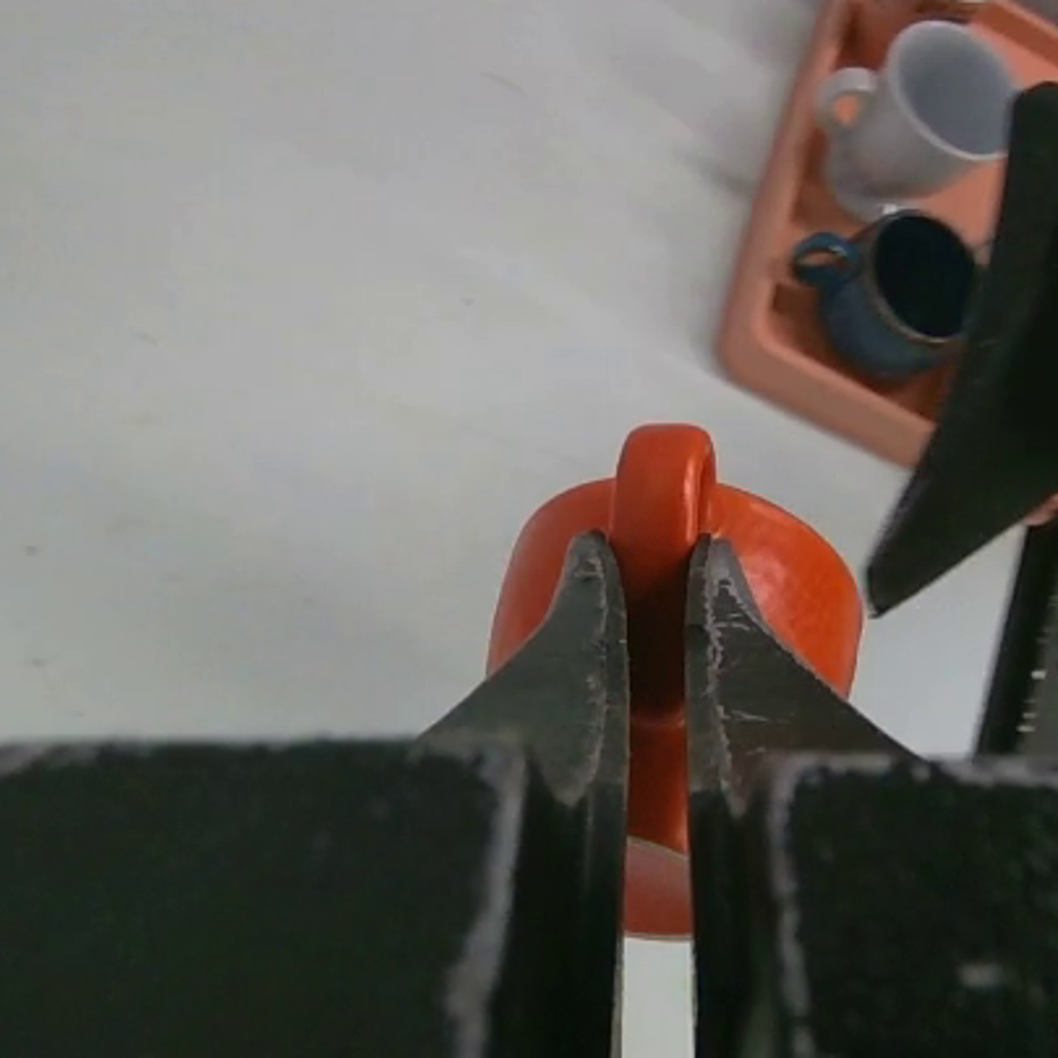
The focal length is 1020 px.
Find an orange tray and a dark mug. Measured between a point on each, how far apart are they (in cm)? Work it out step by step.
Orange tray: pixel (777, 353), depth ~ 54.7 cm
Dark mug: pixel (892, 286), depth ~ 55.5 cm
Offset in the image plane ~ 7.4 cm
Depth offset = 55.5 - 54.7 = 0.8 cm
Straight-line distance = sqrt(offset in the image plane**2 + depth offset**2) = sqrt(7.4**2 + 0.8**2) = 7.4 cm
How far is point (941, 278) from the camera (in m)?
0.560
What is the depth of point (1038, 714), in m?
0.572
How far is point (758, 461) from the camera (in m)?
0.560
